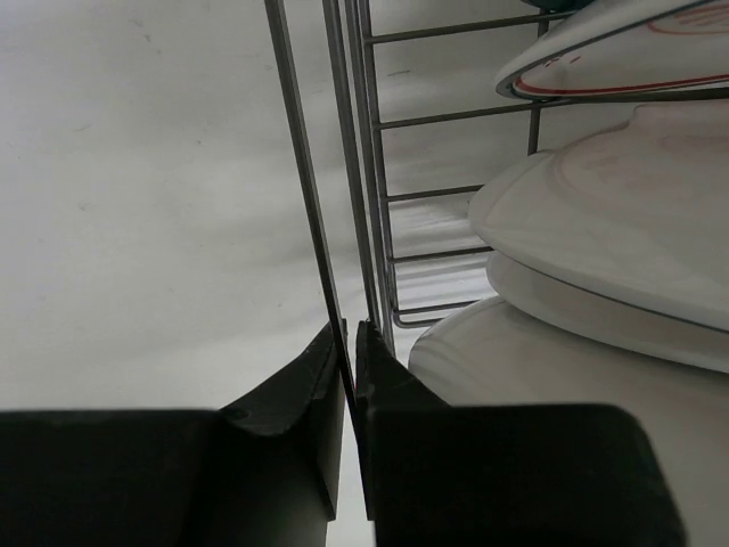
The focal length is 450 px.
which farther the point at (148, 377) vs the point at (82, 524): point at (148, 377)
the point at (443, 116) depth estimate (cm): 19
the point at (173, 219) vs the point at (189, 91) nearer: point at (189, 91)
